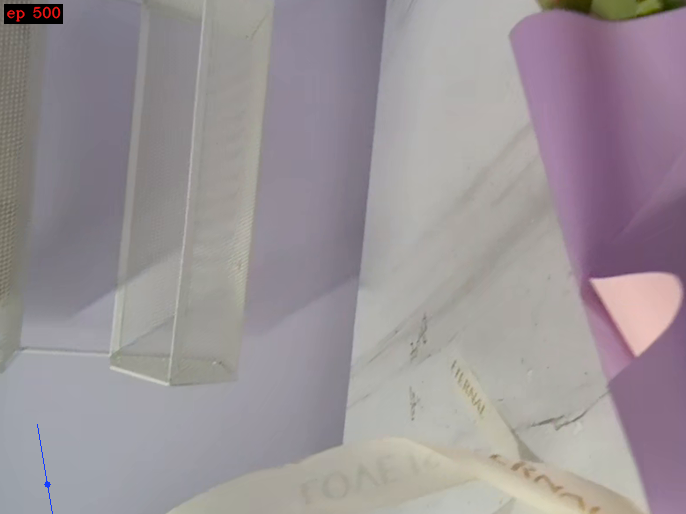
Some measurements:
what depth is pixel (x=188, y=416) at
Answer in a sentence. In camera coordinates, pixel (x=188, y=416) has a depth of 68.9 centimetres.
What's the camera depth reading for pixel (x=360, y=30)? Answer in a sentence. The depth of pixel (x=360, y=30) is 74.6 centimetres.
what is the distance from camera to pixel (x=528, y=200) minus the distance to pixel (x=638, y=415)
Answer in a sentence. The camera's distance to pixel (x=528, y=200) is greater than its distance to pixel (x=638, y=415) by 27.6 centimetres.
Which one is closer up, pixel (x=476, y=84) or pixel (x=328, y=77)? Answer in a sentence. Between pixel (x=476, y=84) and pixel (x=328, y=77), the one closer to the camera is pixel (x=476, y=84).
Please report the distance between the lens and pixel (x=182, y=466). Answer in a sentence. The distance from the camera to pixel (x=182, y=466) comes out to 68.8 centimetres.
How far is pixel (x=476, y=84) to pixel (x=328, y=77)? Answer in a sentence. Measured point to point, pixel (x=476, y=84) and pixel (x=328, y=77) are 28.4 centimetres apart.
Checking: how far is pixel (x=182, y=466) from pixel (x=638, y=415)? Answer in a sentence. A straight line from pixel (x=182, y=466) to pixel (x=638, y=415) would be 64.3 centimetres long.
